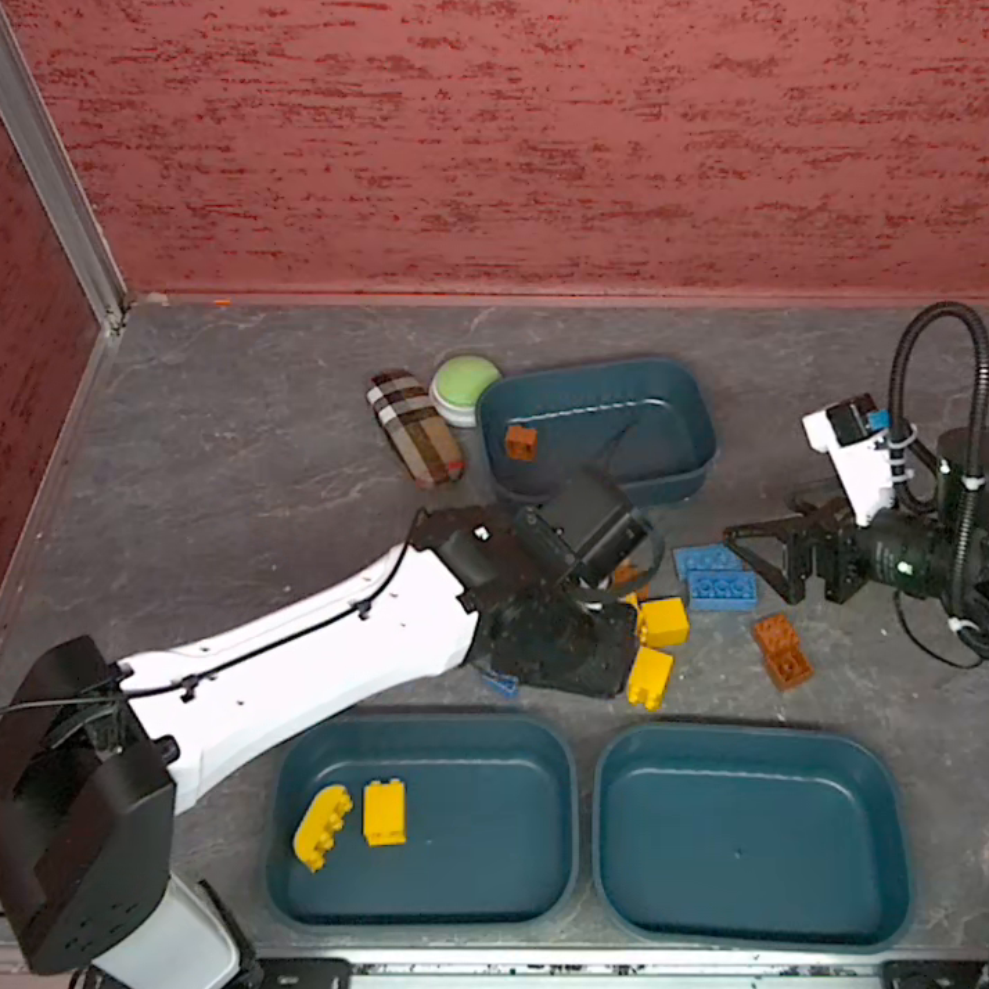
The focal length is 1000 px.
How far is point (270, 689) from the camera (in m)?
0.478
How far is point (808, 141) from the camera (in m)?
1.103
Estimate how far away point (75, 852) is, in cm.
42.7
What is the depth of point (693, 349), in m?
1.210
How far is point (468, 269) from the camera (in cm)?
126.2
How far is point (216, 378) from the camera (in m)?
1.168
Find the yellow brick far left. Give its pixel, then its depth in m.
(316, 826), 0.812 m
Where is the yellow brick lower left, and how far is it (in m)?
(387, 802), 0.832 m
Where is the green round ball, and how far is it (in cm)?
(455, 388), 112.2 cm
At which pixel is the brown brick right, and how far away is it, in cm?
(784, 646), 94.2 cm
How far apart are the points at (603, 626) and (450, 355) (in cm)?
52.9
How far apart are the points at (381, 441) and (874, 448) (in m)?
0.554
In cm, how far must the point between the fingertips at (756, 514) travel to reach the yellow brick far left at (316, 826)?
44.0
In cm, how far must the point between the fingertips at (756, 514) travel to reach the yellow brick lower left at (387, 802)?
38.9
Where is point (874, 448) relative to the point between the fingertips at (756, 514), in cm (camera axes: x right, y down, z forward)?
6.8, -6.0, -9.2
